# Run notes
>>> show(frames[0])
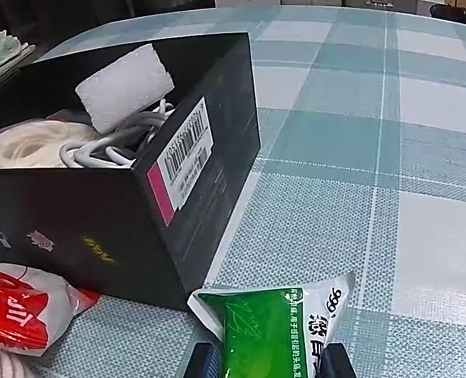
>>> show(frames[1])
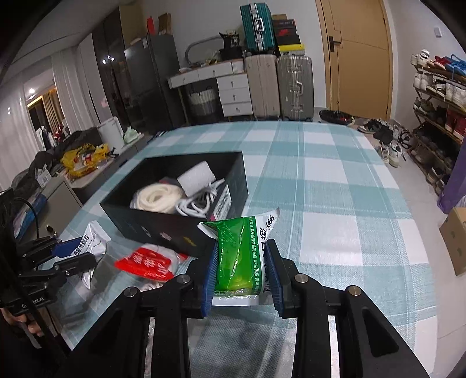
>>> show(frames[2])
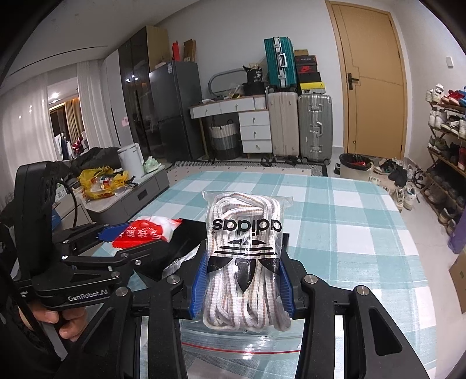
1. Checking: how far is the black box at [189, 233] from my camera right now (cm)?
I'd estimate 28.8 cm.
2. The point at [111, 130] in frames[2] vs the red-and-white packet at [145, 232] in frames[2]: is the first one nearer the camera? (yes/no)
no
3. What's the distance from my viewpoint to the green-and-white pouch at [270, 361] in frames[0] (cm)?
Maybe 11.2 cm.
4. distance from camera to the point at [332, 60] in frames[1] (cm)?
I'd estimate 146.7 cm.
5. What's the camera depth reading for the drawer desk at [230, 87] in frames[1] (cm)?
The drawer desk at [230, 87] in frames[1] sits about 172.0 cm away.
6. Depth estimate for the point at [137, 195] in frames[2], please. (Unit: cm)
It's about 92.6 cm away.
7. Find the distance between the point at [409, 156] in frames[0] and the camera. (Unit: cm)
It's about 21.2 cm away.
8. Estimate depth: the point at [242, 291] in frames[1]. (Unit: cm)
I'd estimate 9.7 cm.
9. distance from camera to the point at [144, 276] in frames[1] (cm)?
It's 14.0 cm away.
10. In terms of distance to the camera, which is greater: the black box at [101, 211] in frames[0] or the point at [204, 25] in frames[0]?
It's the point at [204, 25] in frames[0].
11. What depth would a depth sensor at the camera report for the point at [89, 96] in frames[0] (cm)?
It's roughly 14.3 cm from the lens.
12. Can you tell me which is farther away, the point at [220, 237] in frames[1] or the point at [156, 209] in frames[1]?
My answer is the point at [156, 209] in frames[1].
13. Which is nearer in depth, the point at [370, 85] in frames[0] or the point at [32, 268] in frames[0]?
Should be the point at [32, 268] in frames[0].
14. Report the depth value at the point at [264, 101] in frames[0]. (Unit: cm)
Looks like 28.1 cm.
